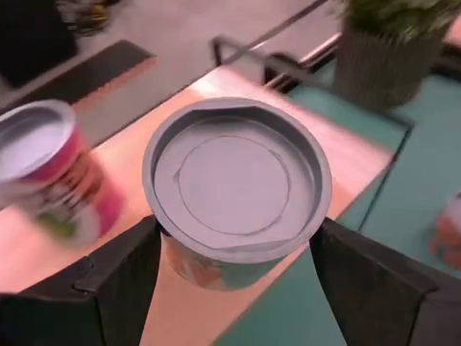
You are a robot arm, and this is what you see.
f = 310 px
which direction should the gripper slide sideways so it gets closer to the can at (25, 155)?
left

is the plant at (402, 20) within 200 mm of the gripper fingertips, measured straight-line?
No

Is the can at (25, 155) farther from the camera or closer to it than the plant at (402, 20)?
closer

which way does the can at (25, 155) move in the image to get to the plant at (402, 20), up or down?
up

